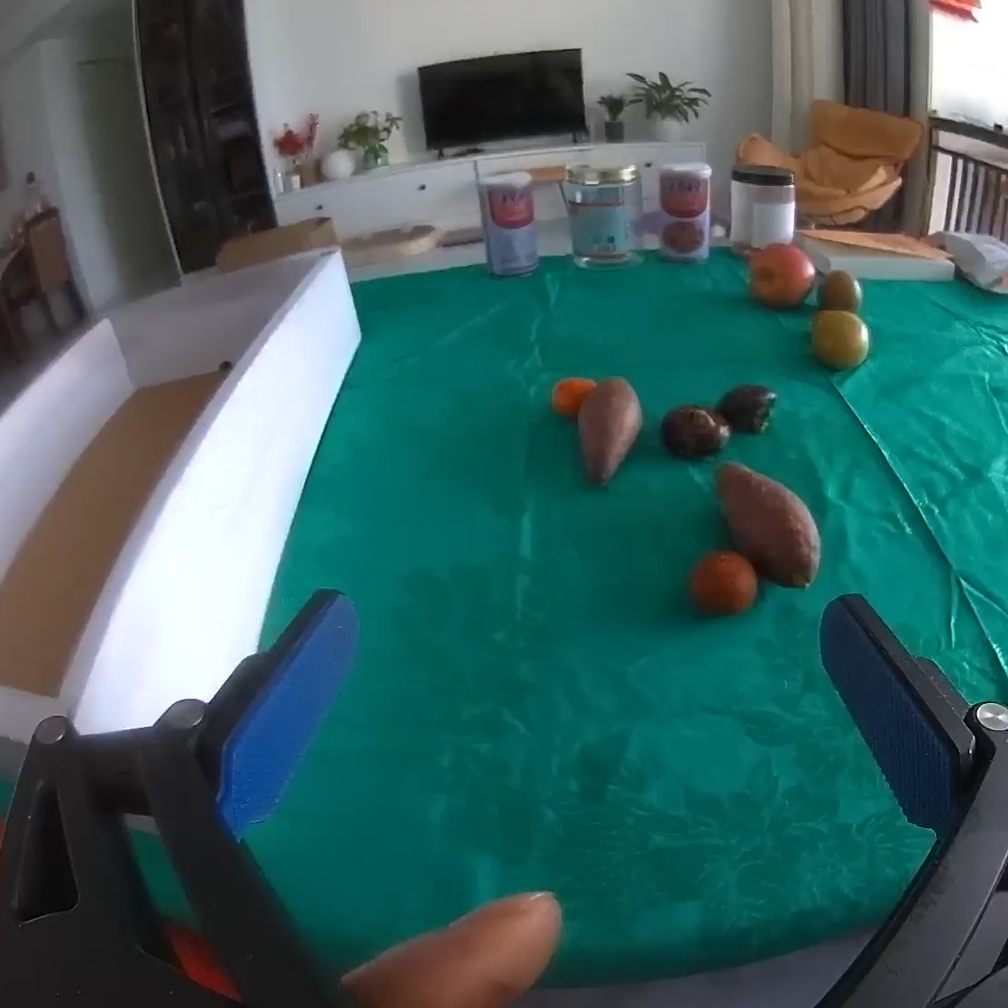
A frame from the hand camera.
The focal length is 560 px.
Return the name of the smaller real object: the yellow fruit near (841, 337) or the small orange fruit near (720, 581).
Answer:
The small orange fruit.
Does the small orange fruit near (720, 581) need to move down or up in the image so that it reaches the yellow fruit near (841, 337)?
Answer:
Up.
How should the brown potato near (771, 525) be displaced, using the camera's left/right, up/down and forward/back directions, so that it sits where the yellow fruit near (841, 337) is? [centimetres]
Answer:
12.2 centimeters right, 12.4 centimeters up and 16.6 centimeters forward.
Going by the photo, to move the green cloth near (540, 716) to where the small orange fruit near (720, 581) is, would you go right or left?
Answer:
Right.
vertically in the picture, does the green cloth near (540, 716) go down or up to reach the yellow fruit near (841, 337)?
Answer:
Up.
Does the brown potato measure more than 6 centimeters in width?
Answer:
No.
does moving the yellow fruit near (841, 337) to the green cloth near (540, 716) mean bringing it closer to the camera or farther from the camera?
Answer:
Closer.
